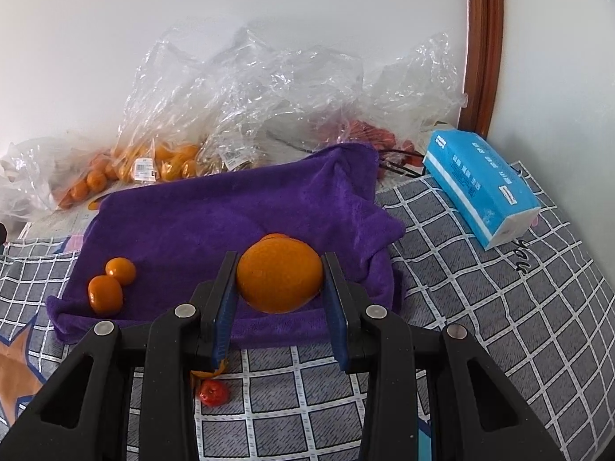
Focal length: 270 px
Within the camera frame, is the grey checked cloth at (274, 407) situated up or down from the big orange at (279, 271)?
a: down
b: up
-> a
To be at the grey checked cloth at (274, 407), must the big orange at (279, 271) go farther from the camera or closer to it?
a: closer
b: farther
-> b
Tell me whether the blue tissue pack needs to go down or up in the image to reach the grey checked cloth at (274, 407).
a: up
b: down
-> b
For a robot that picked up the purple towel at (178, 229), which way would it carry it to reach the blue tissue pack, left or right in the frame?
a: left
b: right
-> b
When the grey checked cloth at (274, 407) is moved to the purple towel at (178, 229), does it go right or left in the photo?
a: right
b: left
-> b
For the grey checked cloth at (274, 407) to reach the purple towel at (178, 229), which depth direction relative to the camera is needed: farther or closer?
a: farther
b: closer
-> a
